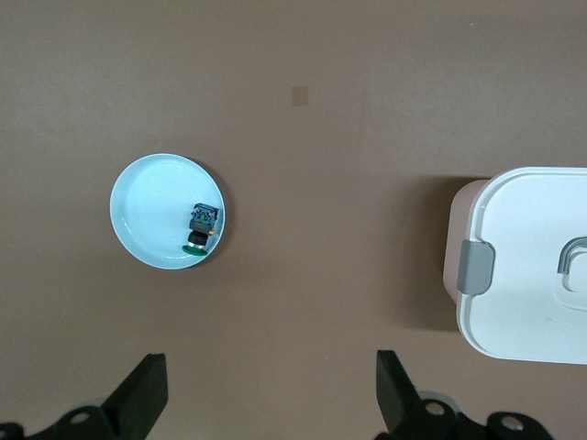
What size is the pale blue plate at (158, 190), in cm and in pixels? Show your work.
True span ≈ 18.5 cm
Opposite edges: (167, 154), (167, 269)
Span in the image = 269 − 154 = 115 px
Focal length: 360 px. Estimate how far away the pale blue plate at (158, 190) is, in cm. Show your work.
Distance = focal length × true span / span in the image = 360 × 18.5 / 115 = 57.9 cm
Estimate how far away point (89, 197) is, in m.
0.580
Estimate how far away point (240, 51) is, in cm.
52.8
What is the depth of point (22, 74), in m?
0.549
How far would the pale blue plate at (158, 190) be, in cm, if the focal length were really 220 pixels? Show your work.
Distance = focal length × true span / span in the image = 220 × 18.5 / 115 = 35.4 cm
